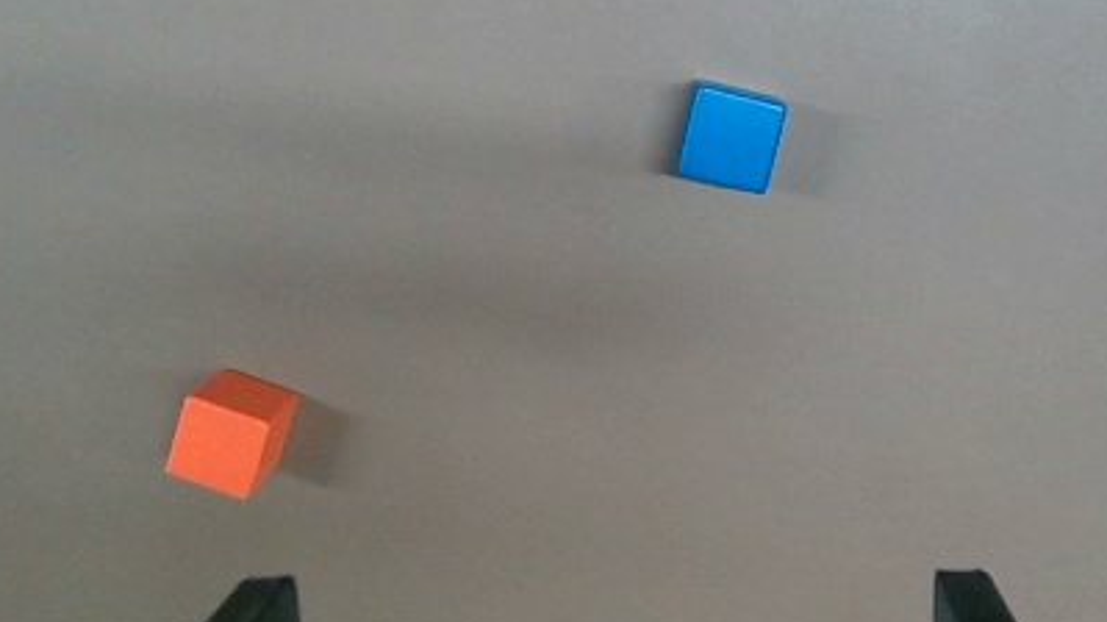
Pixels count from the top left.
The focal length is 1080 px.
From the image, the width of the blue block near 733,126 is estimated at 50 mm.
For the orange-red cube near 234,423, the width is 58 mm.
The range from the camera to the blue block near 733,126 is 573 mm.
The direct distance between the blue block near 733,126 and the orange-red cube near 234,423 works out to 327 mm.
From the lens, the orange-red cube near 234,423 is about 603 mm away.
